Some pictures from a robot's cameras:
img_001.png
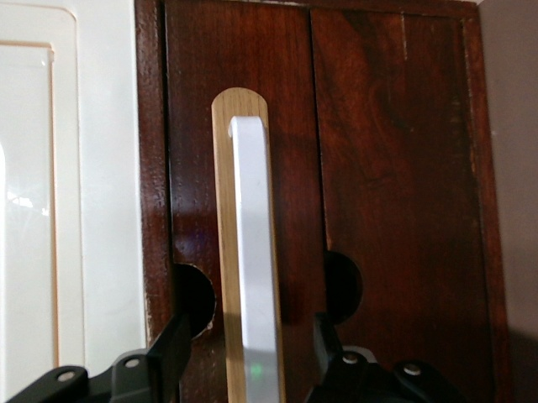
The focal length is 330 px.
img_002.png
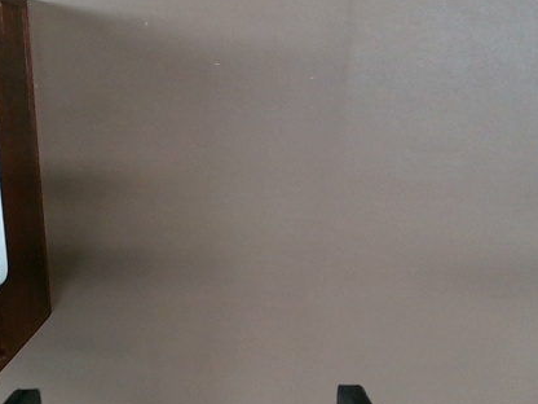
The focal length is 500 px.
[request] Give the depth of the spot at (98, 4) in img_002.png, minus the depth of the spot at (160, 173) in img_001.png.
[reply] 0.323 m
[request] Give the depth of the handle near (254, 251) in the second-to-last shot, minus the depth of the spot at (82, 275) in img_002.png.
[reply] -0.417 m
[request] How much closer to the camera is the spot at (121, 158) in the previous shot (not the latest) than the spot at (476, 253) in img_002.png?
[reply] 0.396 m
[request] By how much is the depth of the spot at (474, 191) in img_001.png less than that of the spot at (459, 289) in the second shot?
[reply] 0.374 m
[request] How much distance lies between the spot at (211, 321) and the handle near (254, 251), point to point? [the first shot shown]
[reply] 0.054 m
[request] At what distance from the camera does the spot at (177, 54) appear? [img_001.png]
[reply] 0.170 m
